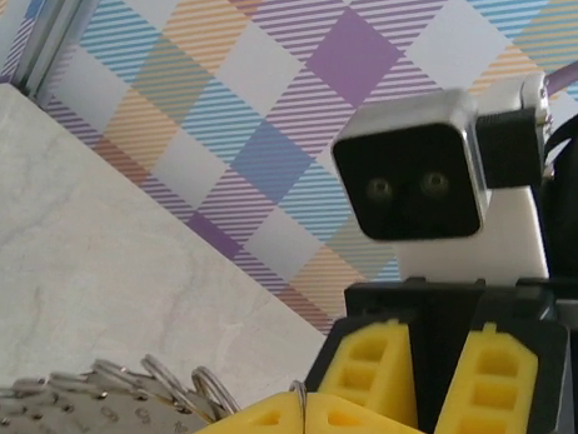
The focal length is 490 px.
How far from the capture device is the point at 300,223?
0.712 m

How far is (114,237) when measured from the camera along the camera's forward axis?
1.839ft

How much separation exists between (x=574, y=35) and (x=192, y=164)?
0.511m

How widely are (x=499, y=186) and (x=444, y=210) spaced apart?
1.8 centimetres

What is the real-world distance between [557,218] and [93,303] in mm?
412

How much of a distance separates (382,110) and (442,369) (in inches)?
3.46

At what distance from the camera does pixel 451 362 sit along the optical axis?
16.1 centimetres

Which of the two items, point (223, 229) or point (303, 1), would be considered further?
point (223, 229)

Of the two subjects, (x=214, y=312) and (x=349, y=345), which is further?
(x=214, y=312)

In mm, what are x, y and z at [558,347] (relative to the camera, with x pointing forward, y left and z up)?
(123, -70, -34)

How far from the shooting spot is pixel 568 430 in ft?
0.367

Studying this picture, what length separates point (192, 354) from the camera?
502 millimetres

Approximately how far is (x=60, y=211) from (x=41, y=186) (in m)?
0.039

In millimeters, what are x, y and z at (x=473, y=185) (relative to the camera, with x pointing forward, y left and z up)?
(145, -55, 9)

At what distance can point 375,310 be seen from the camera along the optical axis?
0.171 meters

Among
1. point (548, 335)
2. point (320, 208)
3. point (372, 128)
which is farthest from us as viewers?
point (320, 208)

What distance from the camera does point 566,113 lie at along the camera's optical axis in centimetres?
58.9

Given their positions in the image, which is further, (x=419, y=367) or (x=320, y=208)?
(x=320, y=208)

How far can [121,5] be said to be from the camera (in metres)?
0.659

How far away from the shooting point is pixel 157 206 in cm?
65.7

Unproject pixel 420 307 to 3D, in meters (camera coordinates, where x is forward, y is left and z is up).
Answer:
(0.164, -0.045, -0.031)

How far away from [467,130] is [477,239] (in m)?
0.043

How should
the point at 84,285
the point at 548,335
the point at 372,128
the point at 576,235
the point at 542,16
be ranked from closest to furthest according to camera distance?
the point at 548,335, the point at 372,128, the point at 576,235, the point at 84,285, the point at 542,16
